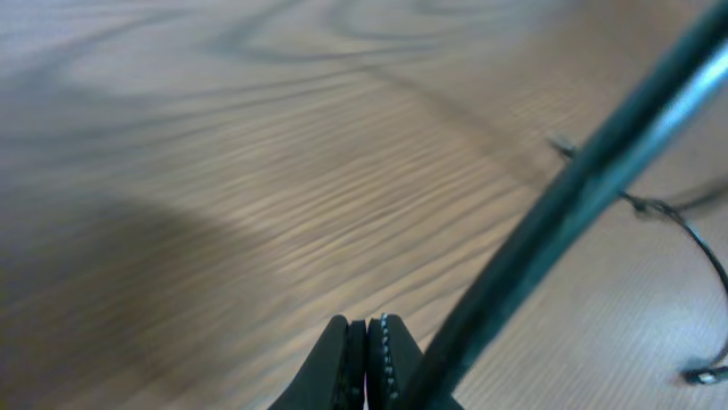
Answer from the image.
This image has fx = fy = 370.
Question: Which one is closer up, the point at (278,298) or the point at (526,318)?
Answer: The point at (278,298)

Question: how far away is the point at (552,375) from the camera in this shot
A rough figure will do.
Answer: 23 centimetres

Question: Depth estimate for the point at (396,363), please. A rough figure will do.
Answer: 7 centimetres

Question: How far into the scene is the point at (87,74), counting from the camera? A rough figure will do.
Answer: 22 centimetres

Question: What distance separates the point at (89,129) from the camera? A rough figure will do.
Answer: 20 centimetres

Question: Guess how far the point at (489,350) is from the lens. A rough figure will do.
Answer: 22 centimetres

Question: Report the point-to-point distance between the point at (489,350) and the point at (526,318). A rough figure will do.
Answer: 4 centimetres

